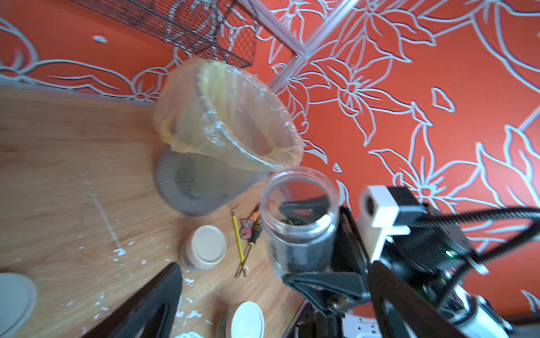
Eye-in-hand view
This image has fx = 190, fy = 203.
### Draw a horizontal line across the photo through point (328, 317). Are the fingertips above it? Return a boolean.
True.

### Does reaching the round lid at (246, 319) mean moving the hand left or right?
Left.

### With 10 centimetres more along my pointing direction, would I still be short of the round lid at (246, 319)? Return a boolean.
True

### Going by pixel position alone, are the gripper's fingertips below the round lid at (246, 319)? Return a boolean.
False.

